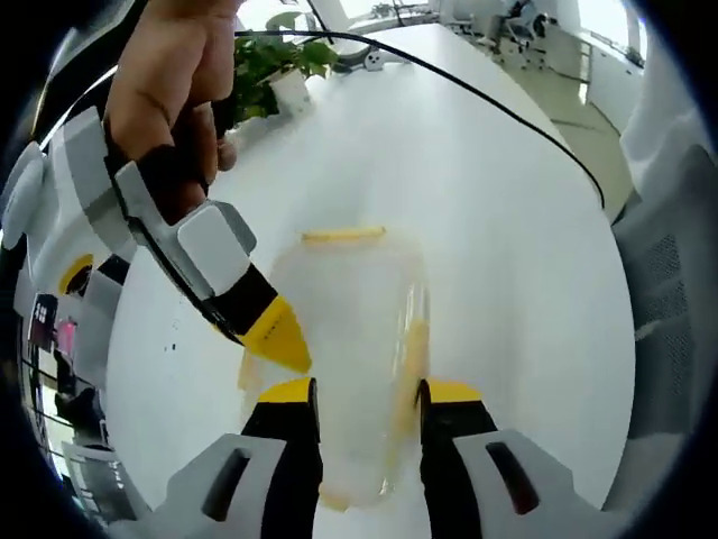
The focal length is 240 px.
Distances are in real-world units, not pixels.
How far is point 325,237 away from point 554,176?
11.35 inches

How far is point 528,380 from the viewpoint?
5.55 inches

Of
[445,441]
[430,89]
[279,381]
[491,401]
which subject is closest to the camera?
[445,441]

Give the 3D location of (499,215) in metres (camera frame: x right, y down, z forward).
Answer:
(0.135, -0.055, 0.207)

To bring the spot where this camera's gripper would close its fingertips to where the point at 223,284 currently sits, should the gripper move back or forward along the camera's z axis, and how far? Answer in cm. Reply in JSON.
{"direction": "back", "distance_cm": 5.2}

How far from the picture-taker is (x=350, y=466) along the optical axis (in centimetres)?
15.3

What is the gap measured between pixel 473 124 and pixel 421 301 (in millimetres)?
278

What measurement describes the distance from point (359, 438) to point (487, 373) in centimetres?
11.7

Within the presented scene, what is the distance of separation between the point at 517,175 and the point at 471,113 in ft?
0.502

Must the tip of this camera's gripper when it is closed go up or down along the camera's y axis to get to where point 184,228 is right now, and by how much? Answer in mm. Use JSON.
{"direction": "up", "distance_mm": 64}

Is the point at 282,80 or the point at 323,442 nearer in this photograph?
the point at 323,442

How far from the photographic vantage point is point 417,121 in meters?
0.312

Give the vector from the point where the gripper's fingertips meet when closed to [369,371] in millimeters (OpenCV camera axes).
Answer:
(6, 34, 64)

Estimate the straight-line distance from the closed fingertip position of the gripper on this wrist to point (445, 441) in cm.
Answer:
7.4

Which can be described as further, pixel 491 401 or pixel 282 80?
pixel 282 80

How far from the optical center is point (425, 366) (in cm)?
17.5

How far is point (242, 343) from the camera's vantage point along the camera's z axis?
8.3 cm

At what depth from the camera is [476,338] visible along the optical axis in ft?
0.561

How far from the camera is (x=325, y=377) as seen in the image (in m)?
0.196

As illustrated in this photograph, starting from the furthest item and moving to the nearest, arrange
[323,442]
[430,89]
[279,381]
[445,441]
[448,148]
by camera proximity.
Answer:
1. [430,89]
2. [448,148]
3. [279,381]
4. [323,442]
5. [445,441]

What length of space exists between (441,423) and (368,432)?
13.2 cm

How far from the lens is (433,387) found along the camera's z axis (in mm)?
87

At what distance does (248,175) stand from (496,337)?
1.564ft

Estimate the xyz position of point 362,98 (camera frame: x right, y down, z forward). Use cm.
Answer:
(-0.4, -36.2, 40.7)

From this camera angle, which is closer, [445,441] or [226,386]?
[445,441]

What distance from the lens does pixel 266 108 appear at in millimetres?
420

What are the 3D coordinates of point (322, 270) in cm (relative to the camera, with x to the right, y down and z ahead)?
(-4.4, 0.0, 24.7)
